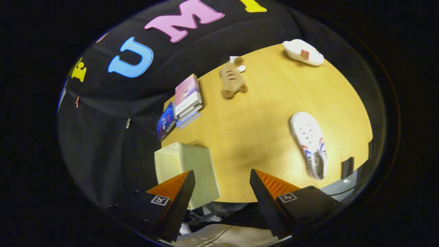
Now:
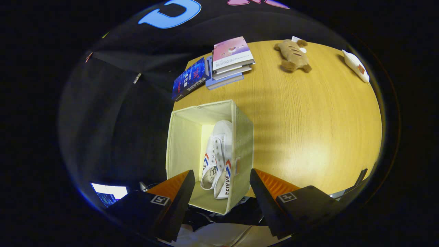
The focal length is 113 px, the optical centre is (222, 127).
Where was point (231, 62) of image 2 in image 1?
[185, 106]
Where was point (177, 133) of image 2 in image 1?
[162, 166]
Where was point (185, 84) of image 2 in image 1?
[163, 127]
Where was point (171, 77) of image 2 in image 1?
[155, 119]
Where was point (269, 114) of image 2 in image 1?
[220, 141]
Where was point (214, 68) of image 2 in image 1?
[176, 113]
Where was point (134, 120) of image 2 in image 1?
[136, 159]
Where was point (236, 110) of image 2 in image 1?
[182, 148]
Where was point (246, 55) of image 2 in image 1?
[193, 97]
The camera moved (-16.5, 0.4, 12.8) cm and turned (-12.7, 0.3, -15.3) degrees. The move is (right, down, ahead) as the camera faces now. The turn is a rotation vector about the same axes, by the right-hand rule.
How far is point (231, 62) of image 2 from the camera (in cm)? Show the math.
In image 1: (185, 106)
Lens distortion: too large to triangulate
Depth ≈ 34.1 cm
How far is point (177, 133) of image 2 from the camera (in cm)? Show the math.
In image 1: (162, 166)
Lens distortion: too large to triangulate
Depth ≈ 32.6 cm
